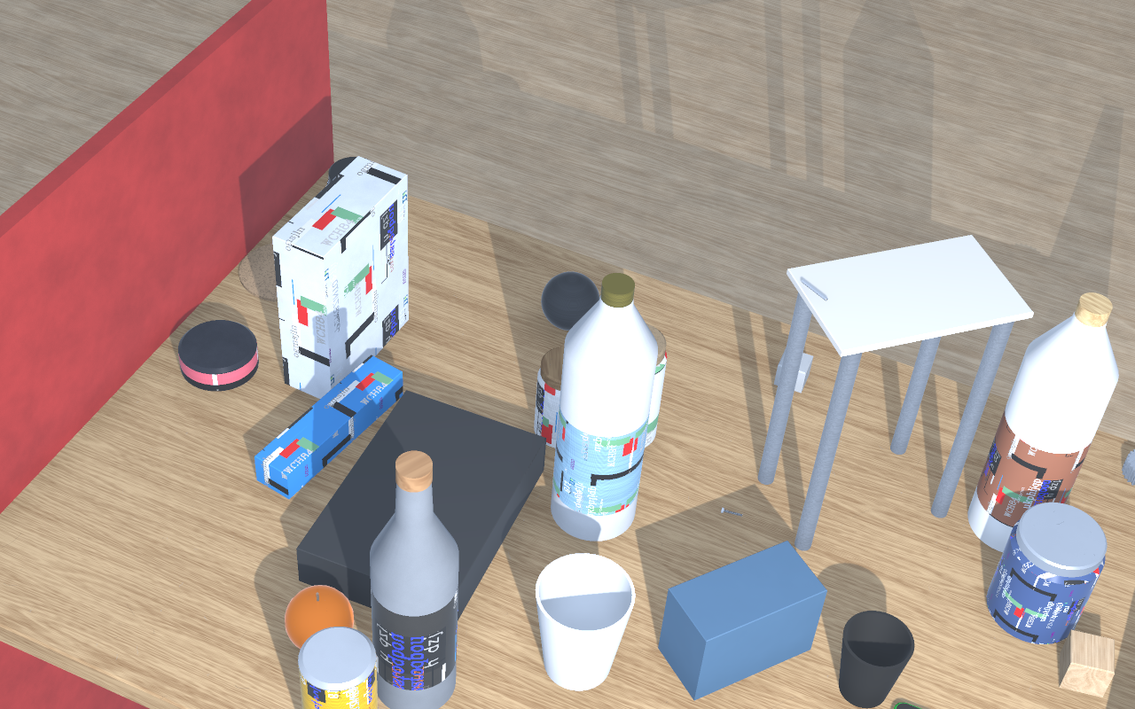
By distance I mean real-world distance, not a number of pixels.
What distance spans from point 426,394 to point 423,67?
172.1 cm

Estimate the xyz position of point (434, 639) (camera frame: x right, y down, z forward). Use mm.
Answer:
(-116, 248, 1396)

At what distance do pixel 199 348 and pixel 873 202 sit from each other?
1.723 metres

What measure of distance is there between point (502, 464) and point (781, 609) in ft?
1.087

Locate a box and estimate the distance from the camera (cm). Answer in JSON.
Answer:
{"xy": [464, 488], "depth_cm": 160.1}

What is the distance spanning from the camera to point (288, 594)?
1558 millimetres

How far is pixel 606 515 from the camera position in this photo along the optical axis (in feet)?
5.261

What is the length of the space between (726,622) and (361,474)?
0.403 metres

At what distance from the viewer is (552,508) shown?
1643 mm

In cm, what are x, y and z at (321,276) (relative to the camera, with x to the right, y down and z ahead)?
(-24.8, -7.9, 161.7)

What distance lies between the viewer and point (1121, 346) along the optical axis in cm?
286.2

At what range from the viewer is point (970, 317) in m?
1.472

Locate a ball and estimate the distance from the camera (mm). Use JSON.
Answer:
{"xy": [568, 299], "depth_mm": 1805}

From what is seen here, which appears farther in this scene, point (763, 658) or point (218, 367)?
point (218, 367)

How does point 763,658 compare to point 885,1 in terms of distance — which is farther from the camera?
point 885,1

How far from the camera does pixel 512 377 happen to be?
5.877ft

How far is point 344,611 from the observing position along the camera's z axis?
1.487 meters

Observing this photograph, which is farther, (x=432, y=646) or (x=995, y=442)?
(x=995, y=442)

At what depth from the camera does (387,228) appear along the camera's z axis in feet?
5.601
